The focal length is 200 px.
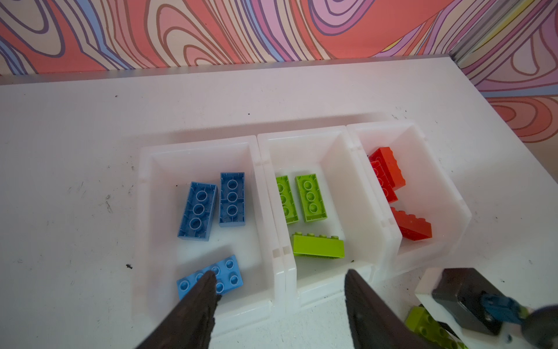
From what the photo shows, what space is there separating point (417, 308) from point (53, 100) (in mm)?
573

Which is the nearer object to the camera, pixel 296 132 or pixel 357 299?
pixel 357 299

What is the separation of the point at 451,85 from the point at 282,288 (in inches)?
24.14

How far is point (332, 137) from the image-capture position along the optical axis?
0.854 feet

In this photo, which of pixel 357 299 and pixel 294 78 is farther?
pixel 294 78

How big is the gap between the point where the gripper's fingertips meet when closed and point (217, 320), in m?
0.130

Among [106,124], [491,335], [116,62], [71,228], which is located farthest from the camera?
[116,62]

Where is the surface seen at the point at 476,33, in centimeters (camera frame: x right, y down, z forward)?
(53.8, -35.2, 53.6)

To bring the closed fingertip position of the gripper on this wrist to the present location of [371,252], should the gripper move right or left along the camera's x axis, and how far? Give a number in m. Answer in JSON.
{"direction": "right", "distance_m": 0.106}

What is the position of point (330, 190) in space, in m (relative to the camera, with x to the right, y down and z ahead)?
(0.076, 0.028, 0.299)

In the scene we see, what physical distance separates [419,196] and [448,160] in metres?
0.163

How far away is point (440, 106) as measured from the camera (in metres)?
0.451

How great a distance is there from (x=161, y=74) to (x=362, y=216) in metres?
0.405

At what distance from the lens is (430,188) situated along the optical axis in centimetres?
27.5

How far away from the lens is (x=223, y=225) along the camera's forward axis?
241mm

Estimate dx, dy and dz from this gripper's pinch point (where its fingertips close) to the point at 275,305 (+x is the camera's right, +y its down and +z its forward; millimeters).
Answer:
(-5, 71, 96)

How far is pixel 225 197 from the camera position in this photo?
253 millimetres

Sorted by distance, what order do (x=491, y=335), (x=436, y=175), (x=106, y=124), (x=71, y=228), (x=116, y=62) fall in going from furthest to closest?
(x=116, y=62)
(x=106, y=124)
(x=436, y=175)
(x=71, y=228)
(x=491, y=335)

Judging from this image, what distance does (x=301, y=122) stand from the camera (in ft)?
1.168

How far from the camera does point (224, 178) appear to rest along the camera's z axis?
0.261 metres

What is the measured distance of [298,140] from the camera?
245 mm

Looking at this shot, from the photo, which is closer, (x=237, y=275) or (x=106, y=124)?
(x=237, y=275)

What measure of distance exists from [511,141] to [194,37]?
703 millimetres

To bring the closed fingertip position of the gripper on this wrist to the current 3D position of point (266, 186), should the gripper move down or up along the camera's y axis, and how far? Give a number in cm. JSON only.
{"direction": "up", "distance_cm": 3.5}

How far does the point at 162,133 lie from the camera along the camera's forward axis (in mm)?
298

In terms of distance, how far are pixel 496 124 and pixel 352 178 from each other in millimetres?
482

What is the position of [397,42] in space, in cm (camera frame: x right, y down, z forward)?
(29.8, -30.8, 50.0)
